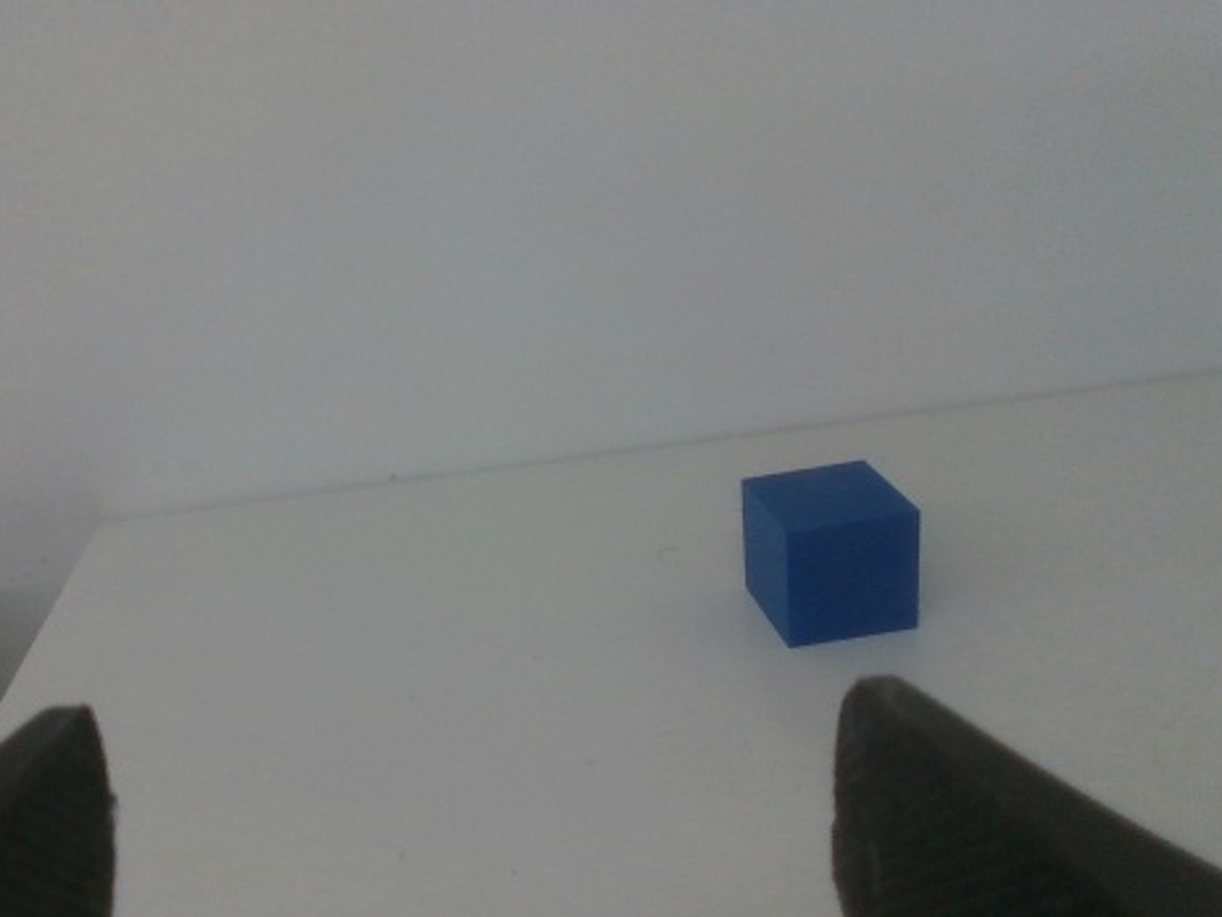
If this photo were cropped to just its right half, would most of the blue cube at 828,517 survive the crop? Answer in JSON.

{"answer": "yes"}

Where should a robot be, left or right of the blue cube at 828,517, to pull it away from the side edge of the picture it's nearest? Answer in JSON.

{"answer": "left"}

